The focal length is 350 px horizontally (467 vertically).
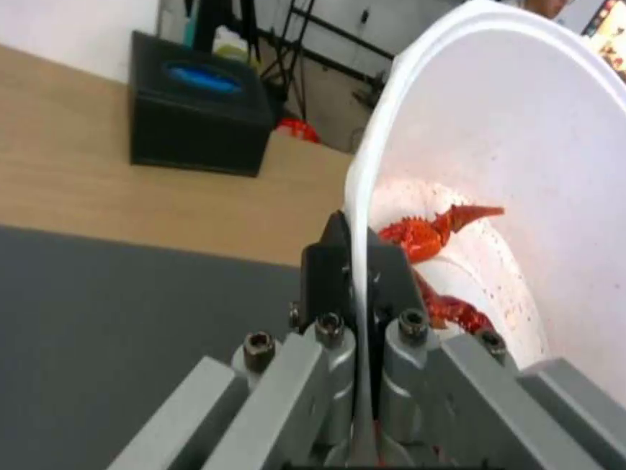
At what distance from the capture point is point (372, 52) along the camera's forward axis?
317.8 cm

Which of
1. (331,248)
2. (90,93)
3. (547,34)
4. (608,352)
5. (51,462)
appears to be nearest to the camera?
(331,248)

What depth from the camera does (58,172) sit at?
1.510 feet

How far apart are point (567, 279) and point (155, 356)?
38.3 centimetres

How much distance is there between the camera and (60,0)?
20.58 inches

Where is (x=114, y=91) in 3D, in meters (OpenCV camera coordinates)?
(-0.336, -0.182, 0.589)

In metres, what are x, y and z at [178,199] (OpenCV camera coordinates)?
(-0.200, -0.040, 0.520)

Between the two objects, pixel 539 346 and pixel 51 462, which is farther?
pixel 51 462

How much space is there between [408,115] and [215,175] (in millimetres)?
450

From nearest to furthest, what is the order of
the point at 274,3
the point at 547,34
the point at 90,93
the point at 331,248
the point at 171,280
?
the point at 331,248 < the point at 547,34 < the point at 171,280 < the point at 90,93 < the point at 274,3

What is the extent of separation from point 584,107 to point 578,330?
3.99 inches

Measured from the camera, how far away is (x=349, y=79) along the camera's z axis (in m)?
3.328

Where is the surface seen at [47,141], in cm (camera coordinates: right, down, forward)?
(-36.6, -9.7, 48.0)

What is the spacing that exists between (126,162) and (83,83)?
151 millimetres

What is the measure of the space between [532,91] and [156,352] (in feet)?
1.275

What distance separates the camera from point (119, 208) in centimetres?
47.0

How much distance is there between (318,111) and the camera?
2735 millimetres

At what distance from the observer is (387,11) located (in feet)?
10.007

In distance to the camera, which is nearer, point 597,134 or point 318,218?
point 597,134

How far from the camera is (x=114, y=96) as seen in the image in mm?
584

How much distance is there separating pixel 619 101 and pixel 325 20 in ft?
10.223

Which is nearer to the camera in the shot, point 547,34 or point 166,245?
point 547,34

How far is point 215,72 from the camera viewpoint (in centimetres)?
56.6
